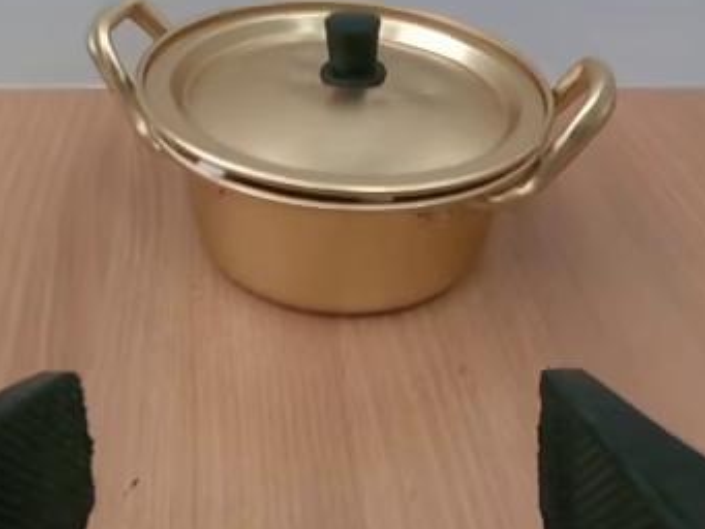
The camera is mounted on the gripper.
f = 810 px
Give me the direct distance from the spot at (278, 187) to the spot at (391, 461).
A. 0.348 meters
B. 0.187 meters
C. 0.100 meters
C. 0.100 meters
How far off is the spot at (391, 461) from whoever took this picture?
A. 1.266 meters
B. 0.590 meters
C. 0.128 meters
D. 0.275 meters
D. 0.275 meters
Is the spot at (92, 98) located more distant from the camera compared to the spot at (532, 286)?
A. No
B. Yes
B. Yes
Give me the range from the camera to the spot at (205, 106).
A. 0.174 meters
B. 0.315 meters
B. 0.315 meters
How far does the spot at (278, 187) lie from the point of view of this shot?
A. 0.697 meters
B. 0.438 meters
C. 0.275 meters
D. 1.110 meters
C. 0.275 meters
Does the spot at (478, 135) lie beyond 0.2 meters of the camera?
A. No
B. Yes
B. Yes
Please report the distance between the lens and the spot at (23, 296).
A. 0.178 meters
B. 0.329 meters
B. 0.329 meters
I need the actual distance from the spot at (92, 98) to the spot at (532, 286), not the on-screen one.
A. 0.173 meters
B. 0.270 meters
B. 0.270 meters
